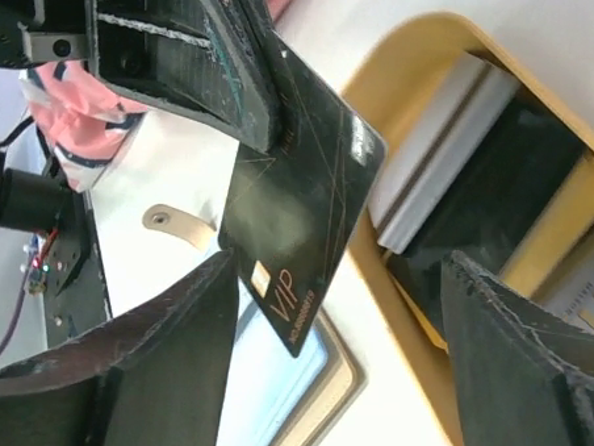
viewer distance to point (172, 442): 9.4 cm
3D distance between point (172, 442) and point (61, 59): 15.1 cm
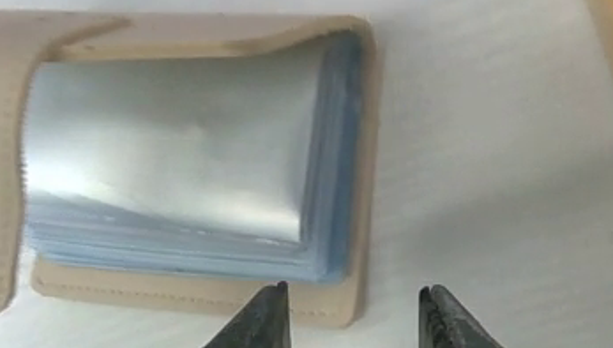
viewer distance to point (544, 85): 19.8 cm
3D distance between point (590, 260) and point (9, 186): 13.6 cm
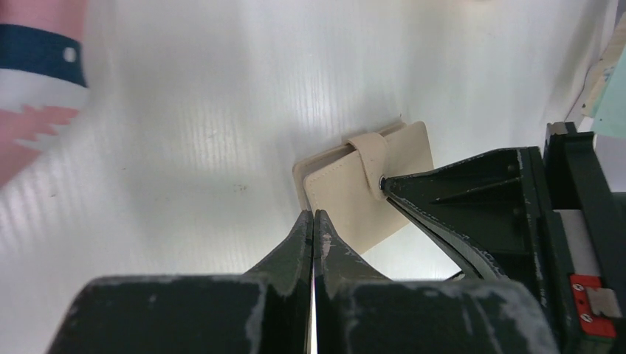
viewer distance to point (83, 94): 9.9 cm
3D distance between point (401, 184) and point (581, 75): 41.7 cm
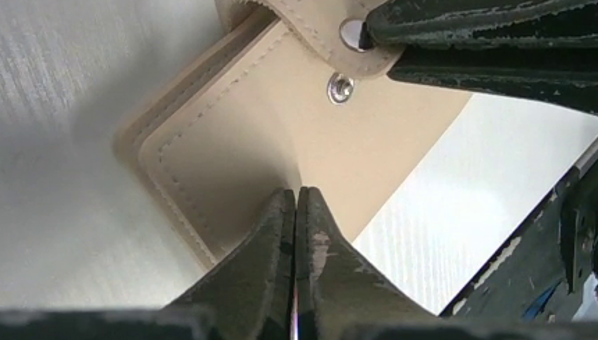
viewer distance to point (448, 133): 24.5 cm
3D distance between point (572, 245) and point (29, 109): 33.5 cm
